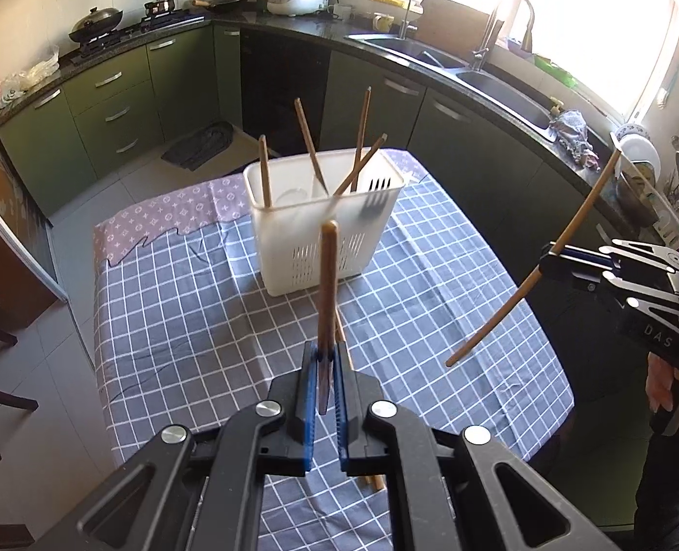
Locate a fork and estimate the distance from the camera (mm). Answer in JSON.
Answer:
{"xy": [372, 198], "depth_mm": 264}

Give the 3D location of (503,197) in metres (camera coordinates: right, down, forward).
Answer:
(0.504, -0.239, 0.801)

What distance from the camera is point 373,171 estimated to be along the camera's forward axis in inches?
11.76

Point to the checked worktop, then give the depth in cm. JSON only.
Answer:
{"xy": [189, 310], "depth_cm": 33.3}

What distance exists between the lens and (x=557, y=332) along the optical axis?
815 mm

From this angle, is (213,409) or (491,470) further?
(213,409)

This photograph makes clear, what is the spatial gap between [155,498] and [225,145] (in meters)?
1.887

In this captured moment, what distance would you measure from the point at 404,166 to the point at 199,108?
62.49 inches

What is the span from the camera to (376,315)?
369 mm

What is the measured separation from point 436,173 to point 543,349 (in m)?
0.717

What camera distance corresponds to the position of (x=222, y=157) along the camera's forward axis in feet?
5.118

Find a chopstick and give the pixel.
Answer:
[327,271]

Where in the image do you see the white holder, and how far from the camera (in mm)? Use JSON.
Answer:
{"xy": [287, 238], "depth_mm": 269}

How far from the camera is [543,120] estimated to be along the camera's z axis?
0.814 meters

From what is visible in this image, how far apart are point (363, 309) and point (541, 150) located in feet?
2.250

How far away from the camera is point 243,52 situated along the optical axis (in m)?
1.131

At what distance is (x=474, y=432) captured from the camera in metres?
0.065

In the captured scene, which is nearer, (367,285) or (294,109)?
(367,285)

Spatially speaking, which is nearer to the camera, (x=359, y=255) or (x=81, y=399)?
(x=359, y=255)

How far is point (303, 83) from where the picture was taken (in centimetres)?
106.0

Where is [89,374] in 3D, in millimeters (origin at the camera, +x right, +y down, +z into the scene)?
(-980, 392, 826)
